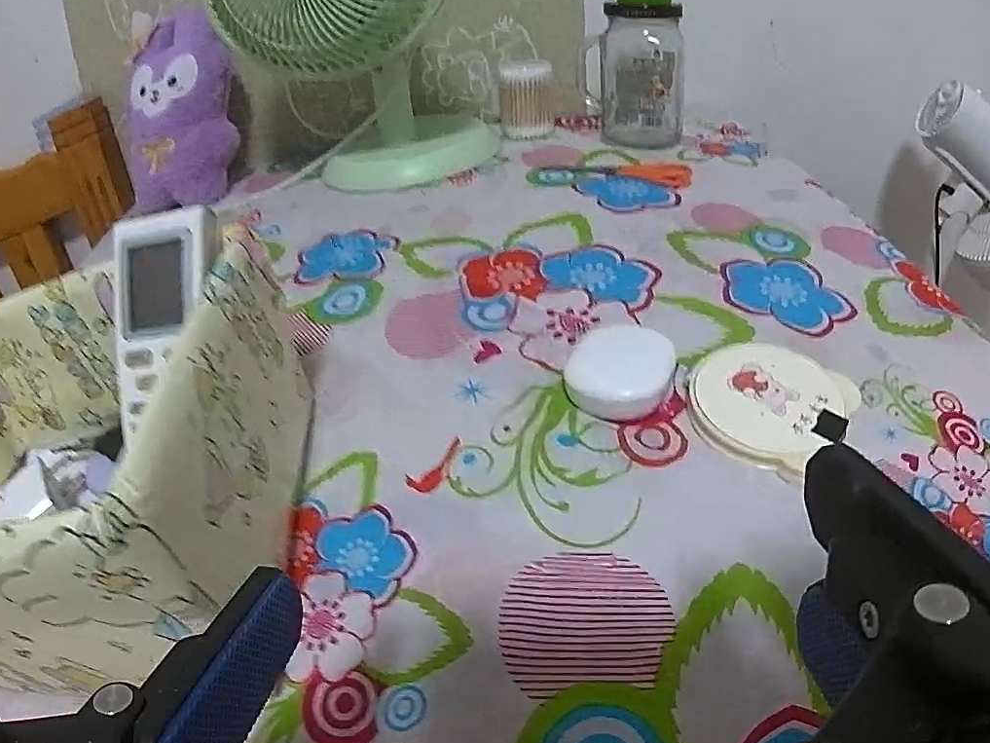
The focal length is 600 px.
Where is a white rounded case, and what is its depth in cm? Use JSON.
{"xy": [624, 373], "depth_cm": 25.5}
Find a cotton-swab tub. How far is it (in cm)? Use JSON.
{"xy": [525, 100], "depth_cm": 54.1}
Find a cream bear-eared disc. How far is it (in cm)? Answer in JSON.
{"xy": [761, 404], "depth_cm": 24.8}
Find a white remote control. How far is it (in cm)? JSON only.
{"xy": [154, 306], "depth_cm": 19.3}
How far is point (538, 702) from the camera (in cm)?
16.8
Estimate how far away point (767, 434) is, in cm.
23.5
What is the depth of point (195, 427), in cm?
14.3
